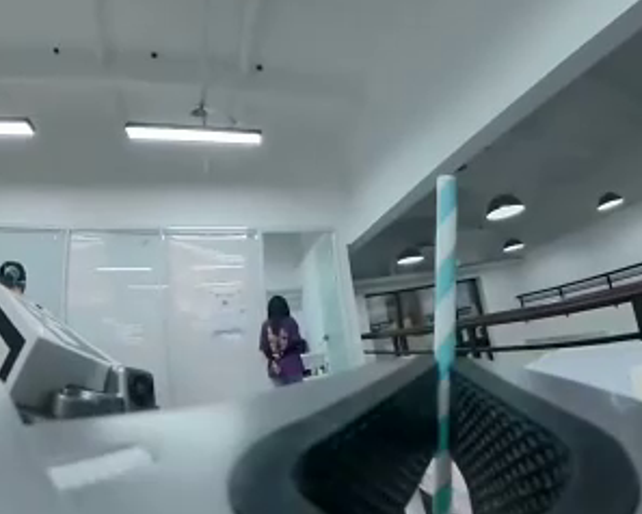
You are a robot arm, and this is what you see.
Q1. How far from the camera would you say the point at [472, 197] is?
A1. about 6.16 m

Q2. Work out how far the point at [180, 46] is from the camera's viewpoint.
A2. about 2.93 m

Q3. How far is the point at [472, 197] located from the point at [331, 96]?
A3. about 4.01 m

Q4. If I'm looking through this camera, how far away is the point at [407, 89]?
A4. about 2.75 m

Q5. Which sits further from the lens, the point at [331, 96] or the point at [310, 20]?
A5. the point at [331, 96]

Q6. From where the camera stands, is the point at [422, 182] or the point at [476, 214] closer?
A6. the point at [422, 182]

Q7. Give an estimate of the distance between the point at [422, 182] and the point at [476, 214].
A7. about 4.71 m

